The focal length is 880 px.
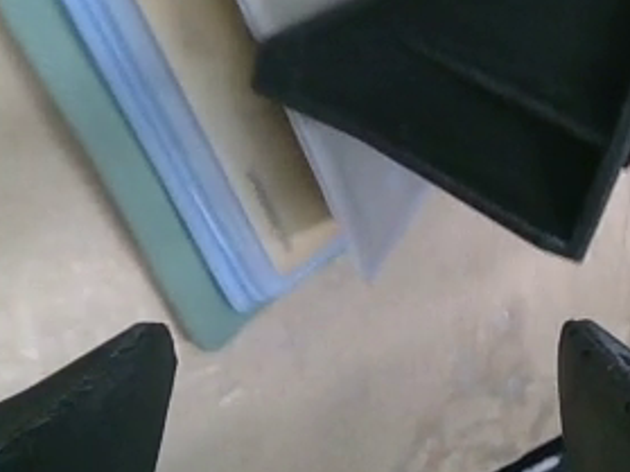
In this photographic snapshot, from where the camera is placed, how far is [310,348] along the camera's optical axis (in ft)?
0.84

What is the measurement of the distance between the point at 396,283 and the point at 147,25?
10.6cm

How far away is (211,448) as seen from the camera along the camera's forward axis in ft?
0.80

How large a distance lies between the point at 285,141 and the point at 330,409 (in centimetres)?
8.2

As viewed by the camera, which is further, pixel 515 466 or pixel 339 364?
pixel 515 466

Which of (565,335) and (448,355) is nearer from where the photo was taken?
(565,335)

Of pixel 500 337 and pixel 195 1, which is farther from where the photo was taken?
pixel 500 337

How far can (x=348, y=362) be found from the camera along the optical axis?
0.863ft

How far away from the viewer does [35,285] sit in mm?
211

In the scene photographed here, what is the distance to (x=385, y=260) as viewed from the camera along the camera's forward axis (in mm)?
262

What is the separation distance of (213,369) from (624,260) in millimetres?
168

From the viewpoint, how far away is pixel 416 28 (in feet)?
0.55

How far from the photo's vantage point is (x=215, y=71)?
0.735 ft

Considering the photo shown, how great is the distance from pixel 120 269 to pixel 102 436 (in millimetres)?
110

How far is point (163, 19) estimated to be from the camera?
0.704 ft

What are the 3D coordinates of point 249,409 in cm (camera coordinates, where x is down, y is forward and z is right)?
(4.8, 24.8, -1.7)

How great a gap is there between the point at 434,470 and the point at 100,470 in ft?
0.63

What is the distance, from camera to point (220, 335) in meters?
0.24

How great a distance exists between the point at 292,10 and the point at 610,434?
0.13 meters

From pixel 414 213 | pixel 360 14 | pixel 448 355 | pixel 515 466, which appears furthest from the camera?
pixel 515 466

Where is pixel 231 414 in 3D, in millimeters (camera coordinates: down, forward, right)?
(48, 245, -22)

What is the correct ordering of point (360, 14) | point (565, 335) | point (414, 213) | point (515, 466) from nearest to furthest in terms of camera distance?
1. point (565, 335)
2. point (360, 14)
3. point (414, 213)
4. point (515, 466)

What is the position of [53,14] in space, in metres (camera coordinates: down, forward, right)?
(-0.050, 0.201, -0.058)
